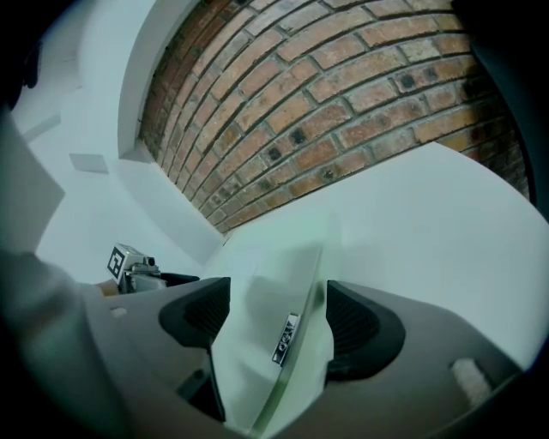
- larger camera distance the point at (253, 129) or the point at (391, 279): point at (253, 129)
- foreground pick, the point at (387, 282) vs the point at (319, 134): point at (387, 282)
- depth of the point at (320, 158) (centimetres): 29.4
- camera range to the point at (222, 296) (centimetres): 7.4
